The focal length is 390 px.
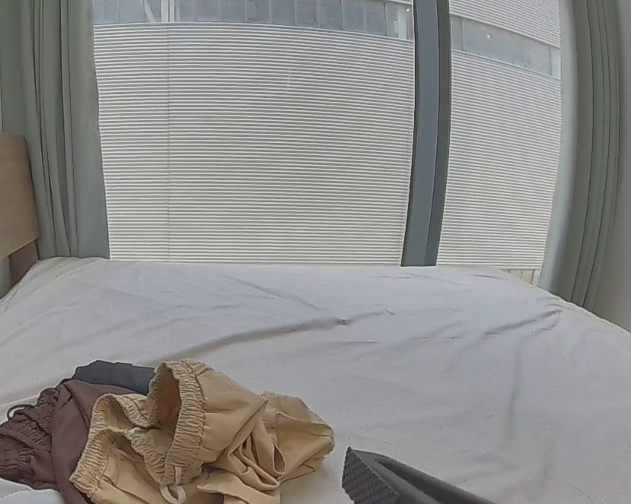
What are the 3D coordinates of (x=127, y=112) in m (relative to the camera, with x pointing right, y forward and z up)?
(-0.688, 1.356, 0.559)

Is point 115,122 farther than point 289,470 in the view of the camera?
Yes

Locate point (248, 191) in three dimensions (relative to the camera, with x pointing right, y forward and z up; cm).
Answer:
(-26.1, 158.8, 24.4)

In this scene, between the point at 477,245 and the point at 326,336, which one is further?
the point at 477,245

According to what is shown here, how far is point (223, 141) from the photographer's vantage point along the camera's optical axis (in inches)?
59.57

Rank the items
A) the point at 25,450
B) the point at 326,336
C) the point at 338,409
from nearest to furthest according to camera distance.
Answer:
the point at 25,450, the point at 338,409, the point at 326,336

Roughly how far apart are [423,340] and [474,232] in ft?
3.50

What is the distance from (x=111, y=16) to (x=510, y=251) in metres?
2.06

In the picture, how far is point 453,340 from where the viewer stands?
1005 mm

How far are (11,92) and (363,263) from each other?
155.8cm

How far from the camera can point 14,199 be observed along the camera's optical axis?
1000mm

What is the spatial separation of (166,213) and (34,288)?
65.1 cm

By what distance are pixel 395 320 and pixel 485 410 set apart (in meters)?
0.41

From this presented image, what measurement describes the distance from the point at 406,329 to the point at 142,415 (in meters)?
0.74

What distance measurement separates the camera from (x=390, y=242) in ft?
6.13

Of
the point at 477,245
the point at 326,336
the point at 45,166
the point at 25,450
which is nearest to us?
the point at 25,450

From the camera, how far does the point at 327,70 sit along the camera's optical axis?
5.285 feet

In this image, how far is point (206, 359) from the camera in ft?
2.42

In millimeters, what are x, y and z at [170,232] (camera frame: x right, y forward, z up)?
(-565, 1502, 83)

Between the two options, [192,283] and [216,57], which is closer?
[192,283]

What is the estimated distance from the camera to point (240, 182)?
157.1 centimetres

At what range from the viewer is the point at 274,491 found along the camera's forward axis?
41.4 cm

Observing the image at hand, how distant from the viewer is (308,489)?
1.561 ft
